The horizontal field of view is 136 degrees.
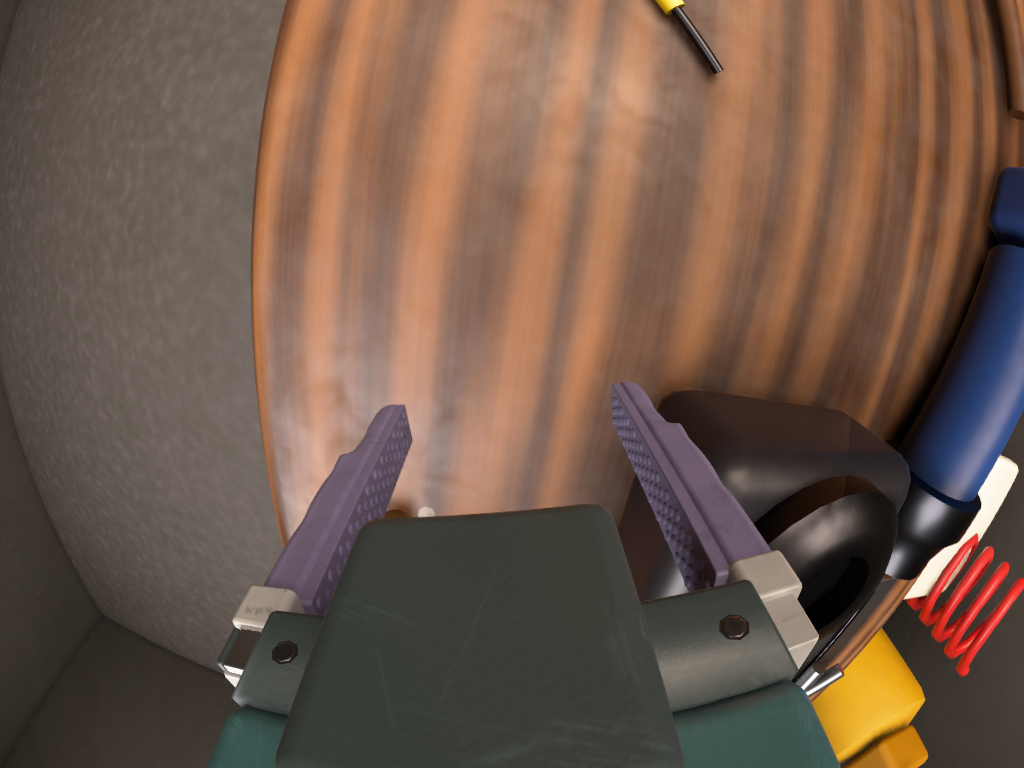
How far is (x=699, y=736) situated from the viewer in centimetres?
3.5

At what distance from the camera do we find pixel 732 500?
0.090 meters

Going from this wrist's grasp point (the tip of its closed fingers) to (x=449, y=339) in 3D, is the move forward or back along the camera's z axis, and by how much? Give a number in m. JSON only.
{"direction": "forward", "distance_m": 0.050}

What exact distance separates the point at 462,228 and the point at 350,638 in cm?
19.3

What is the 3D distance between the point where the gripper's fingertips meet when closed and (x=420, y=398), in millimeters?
79

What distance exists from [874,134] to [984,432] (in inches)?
8.17

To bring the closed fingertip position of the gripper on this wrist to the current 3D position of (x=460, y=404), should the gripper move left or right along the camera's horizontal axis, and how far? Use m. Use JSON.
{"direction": "left", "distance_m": 0.027}

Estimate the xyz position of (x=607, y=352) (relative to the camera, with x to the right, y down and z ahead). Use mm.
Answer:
(50, -16, 221)

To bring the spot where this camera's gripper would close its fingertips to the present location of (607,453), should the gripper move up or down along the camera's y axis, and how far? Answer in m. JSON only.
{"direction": "down", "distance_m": 0.029}

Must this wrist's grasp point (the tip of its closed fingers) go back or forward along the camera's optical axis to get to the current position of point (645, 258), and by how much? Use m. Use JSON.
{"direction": "forward", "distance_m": 0.034}

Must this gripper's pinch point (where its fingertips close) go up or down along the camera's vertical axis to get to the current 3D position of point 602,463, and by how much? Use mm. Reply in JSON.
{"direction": "down", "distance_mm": 35}

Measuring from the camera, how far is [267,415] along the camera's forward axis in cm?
23.6

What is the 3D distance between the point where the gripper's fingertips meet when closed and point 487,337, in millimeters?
62

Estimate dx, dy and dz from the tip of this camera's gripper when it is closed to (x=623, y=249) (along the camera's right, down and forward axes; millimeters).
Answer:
(56, -78, 33)

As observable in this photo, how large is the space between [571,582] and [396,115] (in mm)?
213

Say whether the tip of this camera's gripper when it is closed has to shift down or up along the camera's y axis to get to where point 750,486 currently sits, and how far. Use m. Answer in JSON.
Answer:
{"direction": "down", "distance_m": 0.029}

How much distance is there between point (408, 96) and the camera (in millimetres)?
173

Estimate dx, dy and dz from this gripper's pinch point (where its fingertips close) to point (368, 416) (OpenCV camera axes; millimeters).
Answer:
(-80, 7, 66)

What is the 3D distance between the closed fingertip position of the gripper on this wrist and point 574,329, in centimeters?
7.0

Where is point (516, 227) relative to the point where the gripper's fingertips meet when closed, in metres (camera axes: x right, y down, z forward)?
(0.003, -0.087, 0.030)
